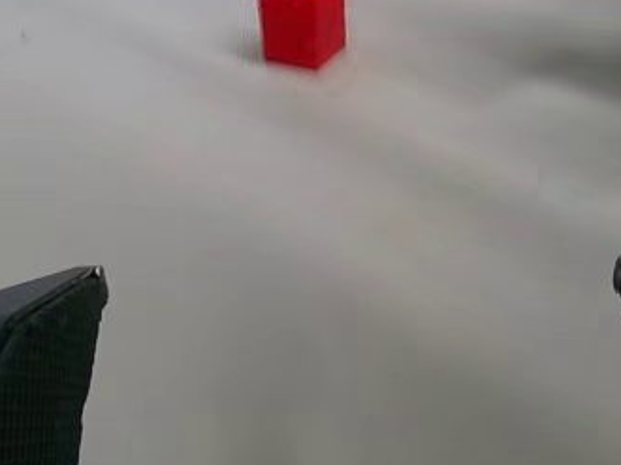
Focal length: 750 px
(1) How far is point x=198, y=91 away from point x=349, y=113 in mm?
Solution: Somewhere around 74 mm.
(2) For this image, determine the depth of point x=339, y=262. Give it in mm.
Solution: The depth is 240 mm.
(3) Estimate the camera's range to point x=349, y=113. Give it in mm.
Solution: Maybe 320 mm.
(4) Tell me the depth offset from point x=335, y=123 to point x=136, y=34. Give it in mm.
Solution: Close to 85 mm.
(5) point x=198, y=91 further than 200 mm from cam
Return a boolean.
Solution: True
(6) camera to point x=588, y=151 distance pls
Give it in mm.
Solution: 285 mm from the camera.
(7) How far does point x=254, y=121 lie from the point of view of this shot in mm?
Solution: 320 mm or so.
